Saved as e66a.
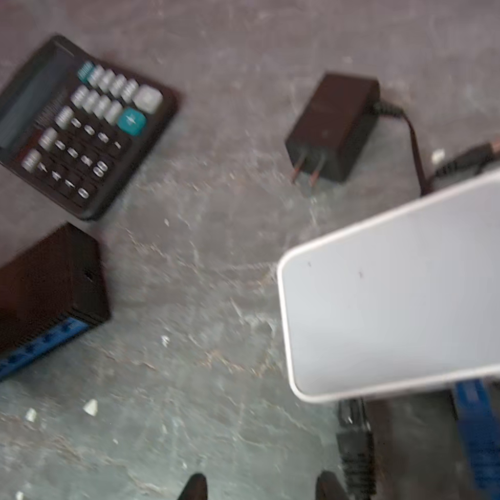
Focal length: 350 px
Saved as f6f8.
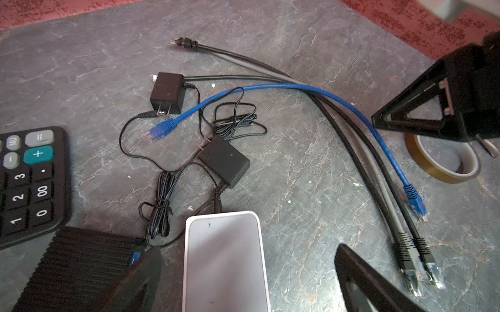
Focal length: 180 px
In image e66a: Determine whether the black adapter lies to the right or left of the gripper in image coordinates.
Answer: right
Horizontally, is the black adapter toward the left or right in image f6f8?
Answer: left
